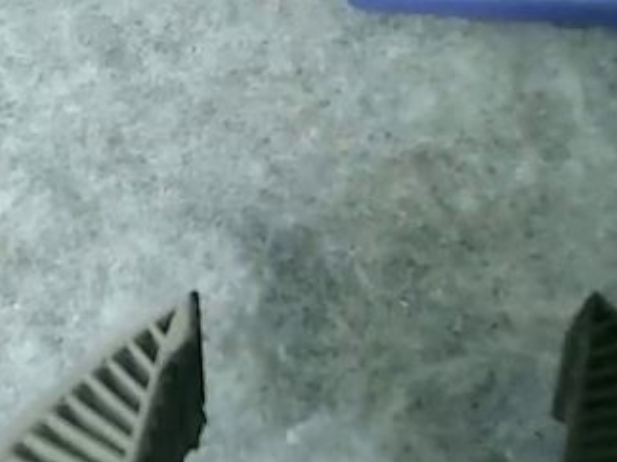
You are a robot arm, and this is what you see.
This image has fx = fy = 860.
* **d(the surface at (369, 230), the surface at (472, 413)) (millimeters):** 33
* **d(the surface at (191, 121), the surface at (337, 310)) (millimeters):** 43
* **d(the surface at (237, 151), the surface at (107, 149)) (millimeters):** 25
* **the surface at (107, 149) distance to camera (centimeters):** 15.6
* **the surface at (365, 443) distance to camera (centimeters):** 13.8
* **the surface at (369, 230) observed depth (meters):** 0.142
